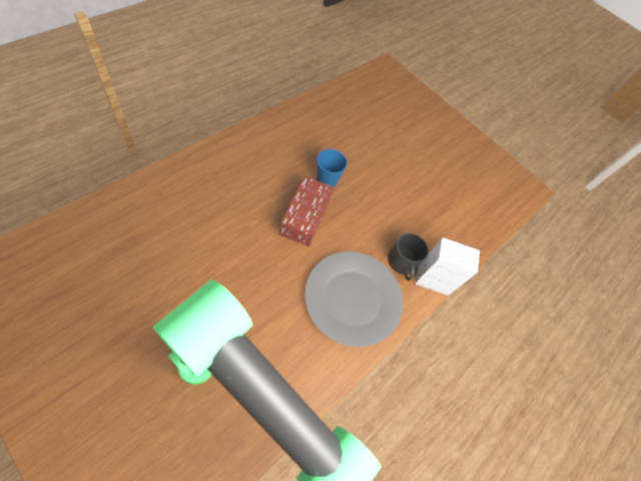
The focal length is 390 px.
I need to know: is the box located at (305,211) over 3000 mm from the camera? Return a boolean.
false
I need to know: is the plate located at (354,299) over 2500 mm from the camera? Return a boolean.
false
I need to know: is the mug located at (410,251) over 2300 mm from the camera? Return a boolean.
false
